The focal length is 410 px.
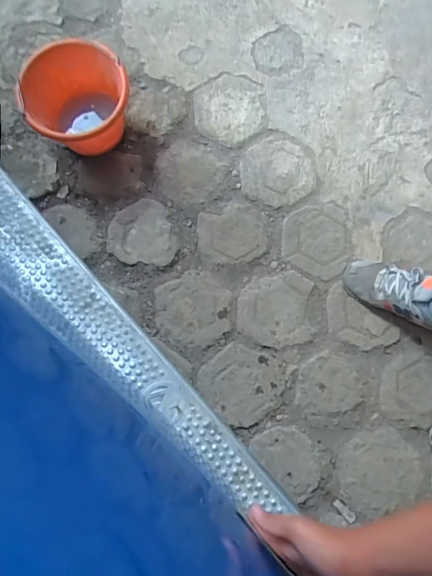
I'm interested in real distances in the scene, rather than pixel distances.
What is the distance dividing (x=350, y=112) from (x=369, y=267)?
42.5cm

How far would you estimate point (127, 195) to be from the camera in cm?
103.2

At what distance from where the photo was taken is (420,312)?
859mm

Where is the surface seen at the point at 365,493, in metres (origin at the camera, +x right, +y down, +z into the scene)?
(0.316, 0.435, 0.876)

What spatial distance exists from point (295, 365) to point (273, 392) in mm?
77

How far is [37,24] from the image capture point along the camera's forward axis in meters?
1.173

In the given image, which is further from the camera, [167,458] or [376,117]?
[376,117]

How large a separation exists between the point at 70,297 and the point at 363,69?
95.3cm

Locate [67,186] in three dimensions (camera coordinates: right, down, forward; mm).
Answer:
(-373, -256, 1043)

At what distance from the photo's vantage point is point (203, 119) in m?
1.077

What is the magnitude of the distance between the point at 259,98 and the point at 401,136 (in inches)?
14.79

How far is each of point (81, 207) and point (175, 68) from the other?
458 mm

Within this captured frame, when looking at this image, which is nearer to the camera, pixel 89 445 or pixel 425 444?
pixel 89 445

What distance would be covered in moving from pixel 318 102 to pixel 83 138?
60.2cm

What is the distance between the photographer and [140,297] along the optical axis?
98.4 cm

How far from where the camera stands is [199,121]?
1077mm

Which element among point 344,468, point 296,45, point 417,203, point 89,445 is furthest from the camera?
point 296,45

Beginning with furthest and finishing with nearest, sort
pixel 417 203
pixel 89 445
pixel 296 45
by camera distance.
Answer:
pixel 296 45, pixel 417 203, pixel 89 445

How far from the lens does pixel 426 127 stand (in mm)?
1062

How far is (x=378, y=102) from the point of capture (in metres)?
1.077

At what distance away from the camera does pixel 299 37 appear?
1.137 metres

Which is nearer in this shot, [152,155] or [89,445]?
[89,445]

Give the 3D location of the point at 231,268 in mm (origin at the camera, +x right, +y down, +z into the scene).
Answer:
(36, -46, 987)
